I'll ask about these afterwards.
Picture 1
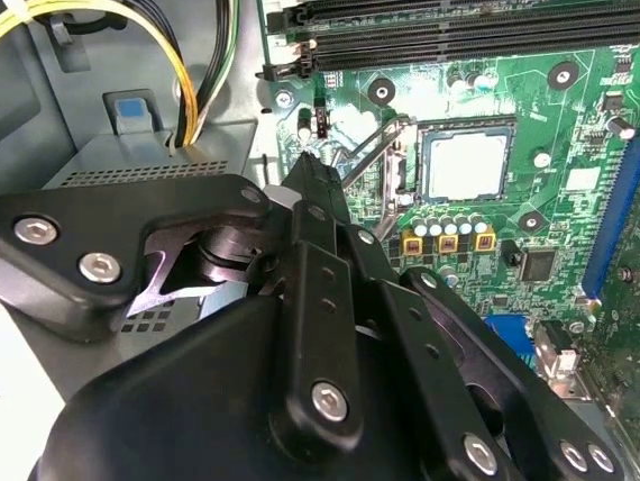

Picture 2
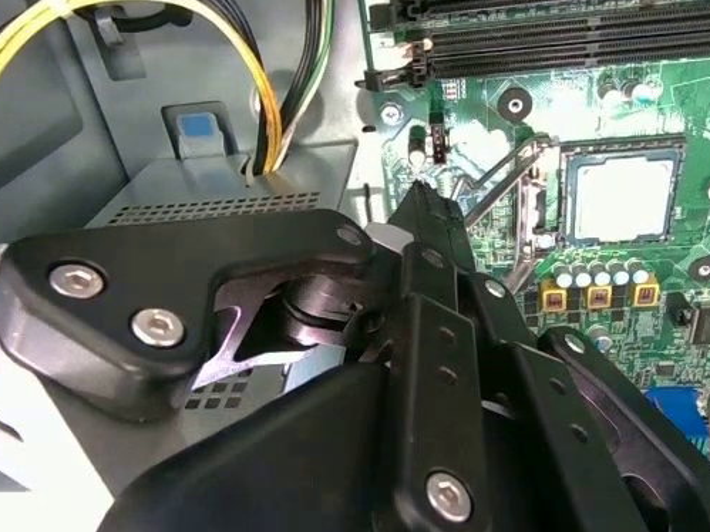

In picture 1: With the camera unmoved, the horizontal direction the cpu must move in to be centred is left.
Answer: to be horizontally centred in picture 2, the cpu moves left.
